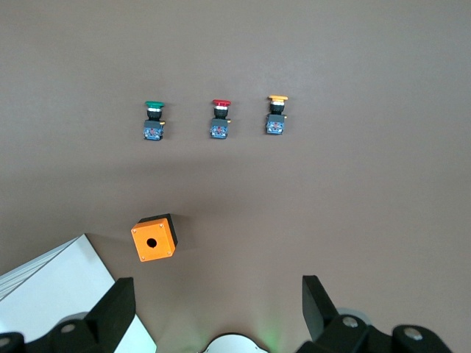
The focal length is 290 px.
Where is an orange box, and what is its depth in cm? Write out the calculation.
Position in the image: (154, 237)
Edges: (135, 243), (174, 232)
Span in pixels = √((174 − 135)² + (243 − 232)²) = 41 px
True span ≈ 8.6 cm
Depth = focal length × true span ÷ span in pixels = 290 × 8.6 ÷ 41 = 60.8 cm
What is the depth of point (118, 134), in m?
0.62
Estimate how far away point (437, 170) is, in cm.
63.0
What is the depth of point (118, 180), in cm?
64.0
